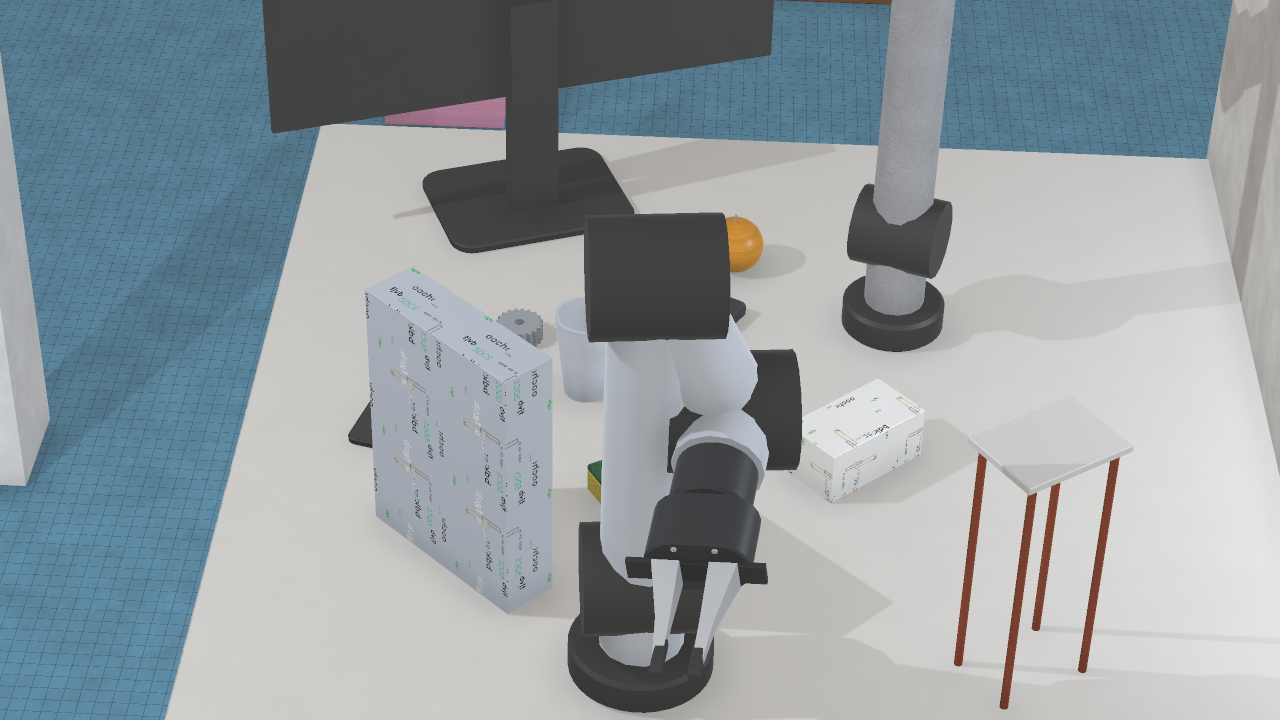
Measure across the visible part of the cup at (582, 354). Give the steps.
Real span ≈ 11.0 cm
Opposite edges: (575, 298), (588, 401)
Span in pixels = √((588 - 575)² + (401 - 298)²) = 104 px
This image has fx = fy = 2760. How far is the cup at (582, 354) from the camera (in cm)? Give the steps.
Distance from the camera = focal length × real span / span in pixels = 2760 × 11.0 / 104 = 291.9 cm
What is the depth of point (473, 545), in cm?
264.0
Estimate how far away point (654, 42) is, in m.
3.149
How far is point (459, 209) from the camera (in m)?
3.192
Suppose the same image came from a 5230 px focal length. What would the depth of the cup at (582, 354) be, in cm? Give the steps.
Distance from the camera = focal length × real span / span in pixels = 5230 × 11.0 / 104 = 553.2 cm
